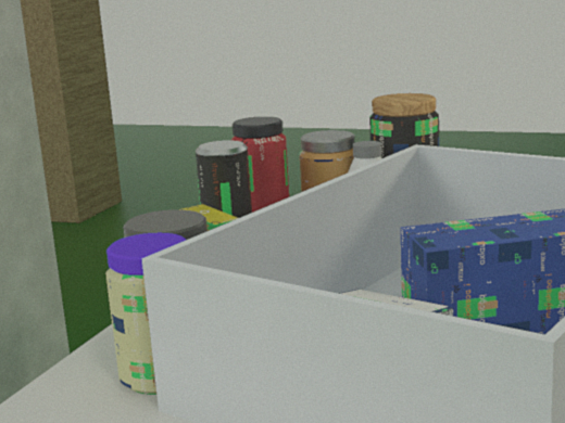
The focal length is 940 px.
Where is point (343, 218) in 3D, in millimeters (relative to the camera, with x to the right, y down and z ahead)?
(56, 6, 858)

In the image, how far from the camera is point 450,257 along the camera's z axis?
0.727 m

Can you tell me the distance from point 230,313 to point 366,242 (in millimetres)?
298

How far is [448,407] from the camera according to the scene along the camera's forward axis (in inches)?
21.18

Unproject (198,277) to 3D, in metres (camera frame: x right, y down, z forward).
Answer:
(-0.057, 0.044, 0.633)

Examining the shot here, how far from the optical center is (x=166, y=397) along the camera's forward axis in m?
0.686

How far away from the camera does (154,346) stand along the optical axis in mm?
679

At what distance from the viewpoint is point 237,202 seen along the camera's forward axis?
0.947m

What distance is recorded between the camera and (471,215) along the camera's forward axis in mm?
942

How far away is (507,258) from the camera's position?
73.6 centimetres

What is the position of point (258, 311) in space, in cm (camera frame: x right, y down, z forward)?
(-1.6, 6.5, 60.9)

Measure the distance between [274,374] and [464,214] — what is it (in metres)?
0.396

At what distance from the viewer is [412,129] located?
3.356 ft

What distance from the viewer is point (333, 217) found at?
2.765ft
